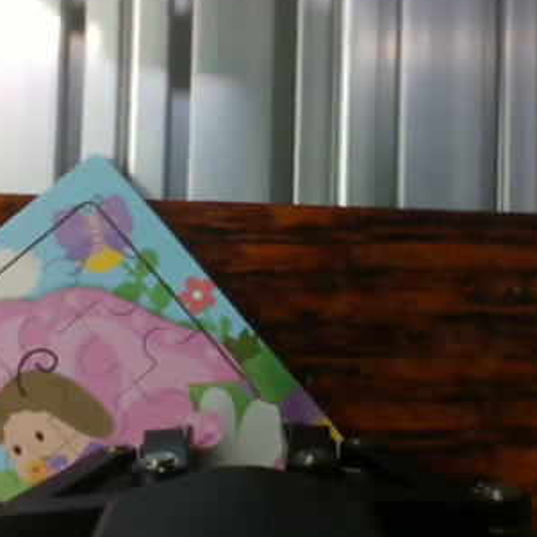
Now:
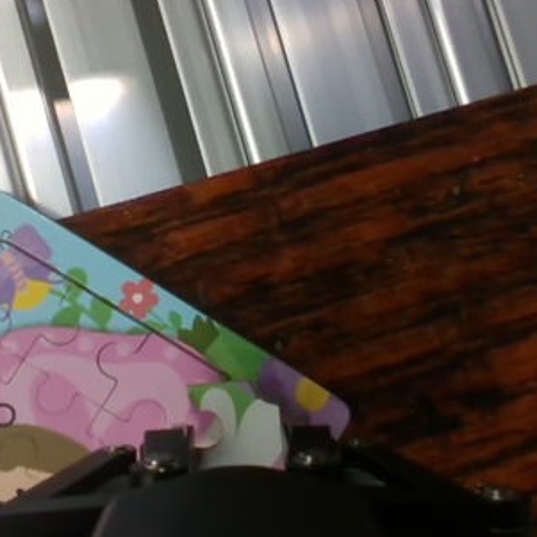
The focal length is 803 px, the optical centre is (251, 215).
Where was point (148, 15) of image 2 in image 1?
[287, 37]
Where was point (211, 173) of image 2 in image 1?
[297, 202]
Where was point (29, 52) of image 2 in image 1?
[167, 37]
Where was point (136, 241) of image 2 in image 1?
[211, 241]
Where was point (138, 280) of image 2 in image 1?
[202, 279]
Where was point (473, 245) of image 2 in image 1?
[515, 345]
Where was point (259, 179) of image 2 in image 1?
[339, 220]
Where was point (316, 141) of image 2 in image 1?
[403, 204]
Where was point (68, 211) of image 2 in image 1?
[158, 193]
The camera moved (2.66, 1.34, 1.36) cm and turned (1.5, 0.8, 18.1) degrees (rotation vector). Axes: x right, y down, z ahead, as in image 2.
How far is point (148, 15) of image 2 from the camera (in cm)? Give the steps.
In image 1: (287, 37)
Lens distortion: small
Corrected for the turn = (287, 37) rotated by (-1.5, -0.8, -18.1) degrees = (222, 58)
Shift in x = 222 − 148 = 74 px
Pixels from centre = 222 − 251 = -29 px
Depth = (focal length × move right − pixels from centre × move ahead) / shift = (803 × 2.66 − (-29) × 1.36) / 74 = (2135.98 − (-39.44)) / 74 = 2175.42 / 74 = 29.4 cm
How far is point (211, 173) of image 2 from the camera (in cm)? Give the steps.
In image 1: (297, 202)
Lens distortion: small
Corrected for the turn = (297, 202) rotated by (-1.5, -0.8, -18.1) degrees = (283, 211)
Shift in x = 283 − 211 = 72 px
Pixels from centre = 283 − 251 = 32 px
Depth = (focal length × move right − pixels from centre × move ahead) / shift = (803 × 2.66 − 32 × 1.36) / 72 = (2135.98 − 43.52) / 72 = 2092.46 / 72 = 29.1 cm
